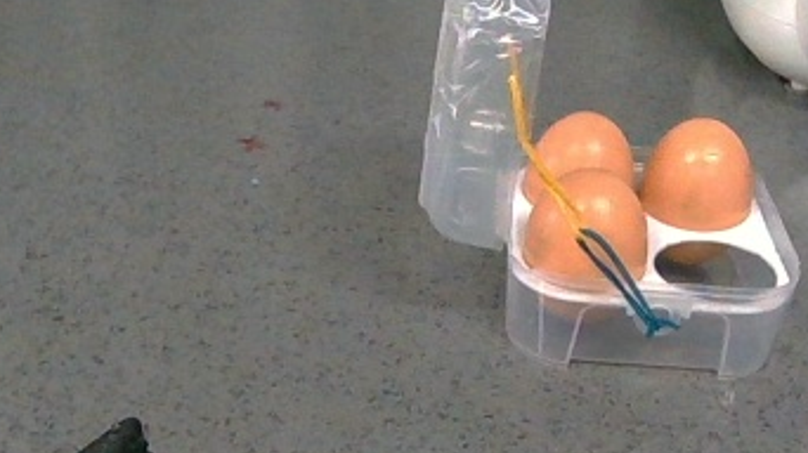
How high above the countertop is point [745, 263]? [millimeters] About 29 millimetres
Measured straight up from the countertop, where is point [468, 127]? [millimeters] About 86 millimetres
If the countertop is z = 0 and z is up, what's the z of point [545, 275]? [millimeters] About 34 millimetres
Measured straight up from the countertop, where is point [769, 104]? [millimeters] About 0 millimetres
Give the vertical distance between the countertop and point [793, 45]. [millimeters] About 34 millimetres
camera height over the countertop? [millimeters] About 208 millimetres
